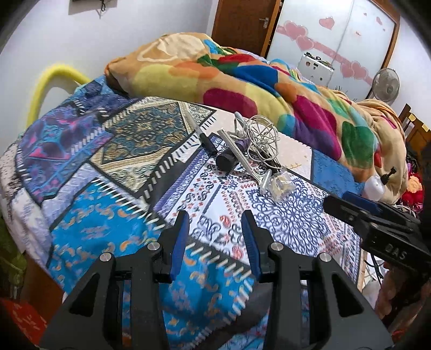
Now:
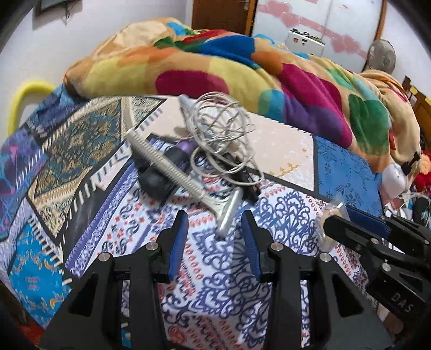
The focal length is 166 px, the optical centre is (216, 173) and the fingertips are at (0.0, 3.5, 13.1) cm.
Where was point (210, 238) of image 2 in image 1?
[255, 194]
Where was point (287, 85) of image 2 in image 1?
[298, 111]
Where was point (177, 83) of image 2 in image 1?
[221, 99]
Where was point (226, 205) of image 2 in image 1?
[264, 177]
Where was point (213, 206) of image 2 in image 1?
[257, 177]
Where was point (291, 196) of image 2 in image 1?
[297, 180]
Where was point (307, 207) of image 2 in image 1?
[306, 187]
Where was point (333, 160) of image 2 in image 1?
[324, 165]
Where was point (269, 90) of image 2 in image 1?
[285, 114]
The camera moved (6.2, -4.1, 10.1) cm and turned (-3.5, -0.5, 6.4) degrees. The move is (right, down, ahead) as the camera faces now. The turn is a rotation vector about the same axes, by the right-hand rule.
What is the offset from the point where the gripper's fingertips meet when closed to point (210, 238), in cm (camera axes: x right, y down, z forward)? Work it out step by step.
Match in image 1: (255, 194)
Lens distortion: small
With the camera's turn undone = (255, 194) rotated by (3.5, 0.5, -6.4) degrees = (258, 179)
Shift in y = 179 - 238 = -59 px
Pixels from centre = 179 - 173 = 6 px
Depth = (focal length * move down - pixels from centre * move ahead) / shift = (166 * (-4.1) - 6 * 10.1) / (-59) = (-680.6 - 60.6) / (-59) = -741.2 / (-59) = 12.6 cm
Right of the camera: about -0.4 cm
Down from the camera: about 5.2 cm
From the fingertips = (right, down, depth) - fingertips = (-0.4, 5.2, 12.6) - (0.0, 3.5, 13.1) = (-0.4, 1.7, -0.5) cm
Between the fingers? maybe
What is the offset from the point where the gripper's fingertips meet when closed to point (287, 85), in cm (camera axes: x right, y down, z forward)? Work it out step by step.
Match in image 1: (298, 111)
Lens distortion: too large to triangulate
Estimated depth: about 25.1 cm
Right of the camera: about 13.1 cm
Down from the camera: about -16.2 cm
From the fingertips = (right, down, depth) - fingertips = (13.1, -16.2, 25.1) - (0.0, 3.5, 13.1) = (13.1, -19.7, 12.0) cm
Between the fingers? no
